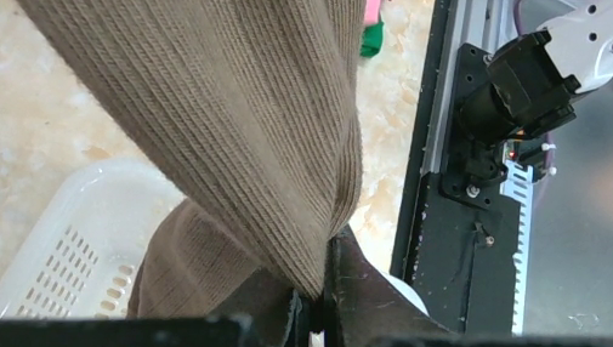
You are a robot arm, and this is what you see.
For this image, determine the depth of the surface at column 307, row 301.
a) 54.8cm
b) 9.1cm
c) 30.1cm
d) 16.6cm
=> b
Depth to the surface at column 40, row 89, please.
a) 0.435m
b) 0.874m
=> a
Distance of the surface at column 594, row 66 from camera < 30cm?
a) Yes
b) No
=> b
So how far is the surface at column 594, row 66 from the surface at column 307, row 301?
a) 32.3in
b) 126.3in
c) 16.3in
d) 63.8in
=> c
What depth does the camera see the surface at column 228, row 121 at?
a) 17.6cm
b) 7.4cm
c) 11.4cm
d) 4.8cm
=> b
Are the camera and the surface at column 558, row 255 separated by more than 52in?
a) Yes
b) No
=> b
